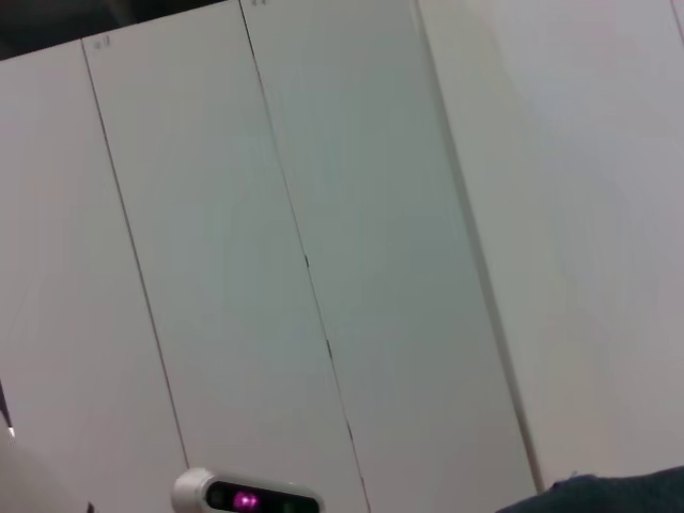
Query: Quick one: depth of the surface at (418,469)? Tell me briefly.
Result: Depth: 1.43 meters.
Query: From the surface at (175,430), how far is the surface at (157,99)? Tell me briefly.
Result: ~0.75 meters
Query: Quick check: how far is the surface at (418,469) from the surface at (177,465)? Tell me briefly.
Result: Roughly 0.54 meters.
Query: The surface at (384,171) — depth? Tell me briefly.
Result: 1.46 meters from the camera.
